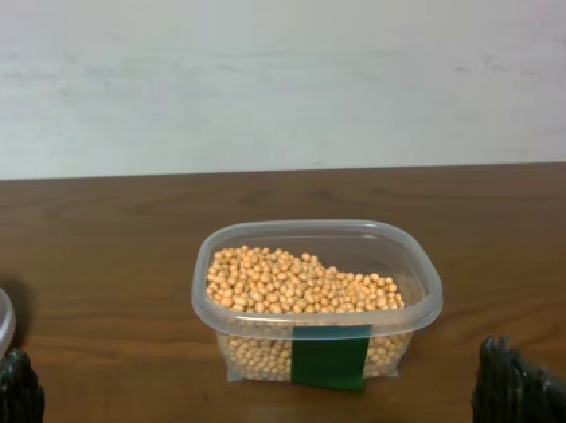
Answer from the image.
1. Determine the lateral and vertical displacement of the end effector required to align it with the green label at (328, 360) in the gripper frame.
48mm right, then 108mm down
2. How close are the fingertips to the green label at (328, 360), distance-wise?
185mm
